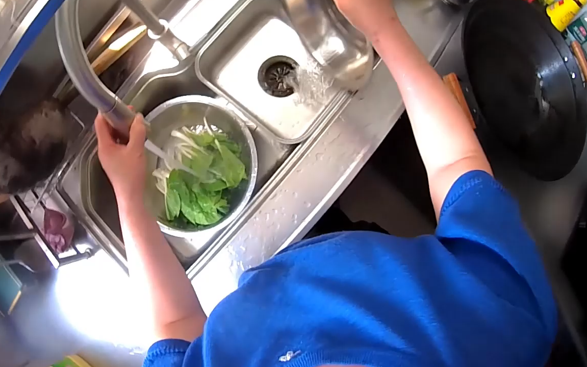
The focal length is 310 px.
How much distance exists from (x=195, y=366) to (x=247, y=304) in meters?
0.088

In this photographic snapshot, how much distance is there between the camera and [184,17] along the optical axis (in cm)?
61.4

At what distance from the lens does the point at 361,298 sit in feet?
0.850

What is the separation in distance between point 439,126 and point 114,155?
42.8 cm

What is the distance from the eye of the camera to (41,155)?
411 millimetres

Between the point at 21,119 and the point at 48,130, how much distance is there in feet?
0.188

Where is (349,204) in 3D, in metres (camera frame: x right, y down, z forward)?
(0.222, 0.083, 1.220)

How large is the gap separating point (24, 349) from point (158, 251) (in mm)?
606

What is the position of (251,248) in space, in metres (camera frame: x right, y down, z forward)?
(-0.079, 0.127, 0.602)

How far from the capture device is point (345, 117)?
0.619m

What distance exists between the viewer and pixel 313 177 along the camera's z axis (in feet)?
1.990

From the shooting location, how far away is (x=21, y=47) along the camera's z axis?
157 millimetres

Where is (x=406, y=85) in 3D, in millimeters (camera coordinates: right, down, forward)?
(152, -123, 377)

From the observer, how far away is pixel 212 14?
2.052ft

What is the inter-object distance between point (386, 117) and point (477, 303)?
18.93 inches

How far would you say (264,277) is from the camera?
366 millimetres

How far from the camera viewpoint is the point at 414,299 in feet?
0.747
